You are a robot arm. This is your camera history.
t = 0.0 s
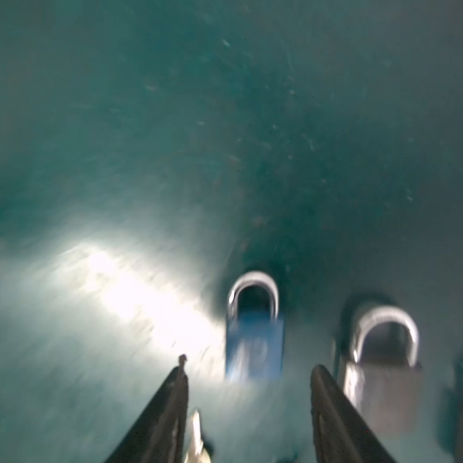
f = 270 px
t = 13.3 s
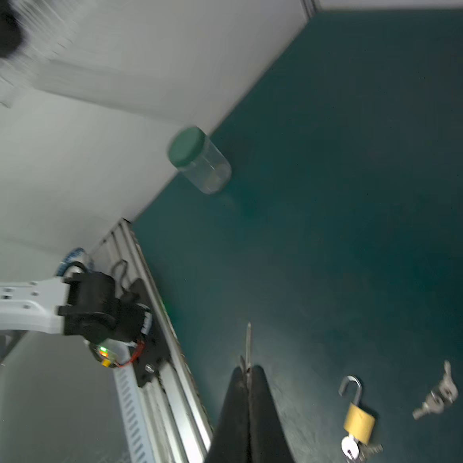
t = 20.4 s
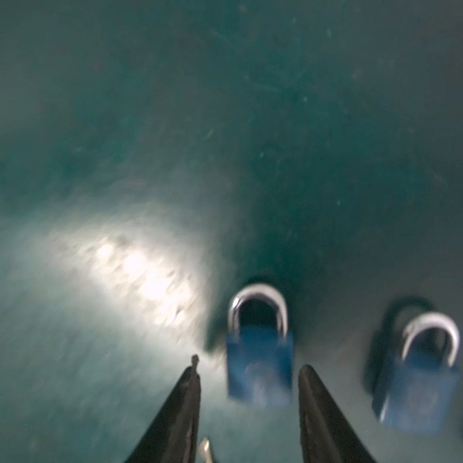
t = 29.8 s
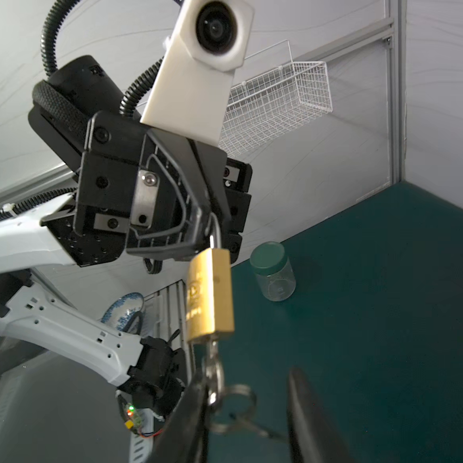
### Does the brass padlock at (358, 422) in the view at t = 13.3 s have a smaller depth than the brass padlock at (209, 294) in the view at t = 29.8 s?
nope

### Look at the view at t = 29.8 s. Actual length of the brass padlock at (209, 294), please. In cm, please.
approximately 2.5 cm

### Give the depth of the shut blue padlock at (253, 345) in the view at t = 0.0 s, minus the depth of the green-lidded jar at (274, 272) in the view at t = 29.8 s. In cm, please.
-45.7 cm

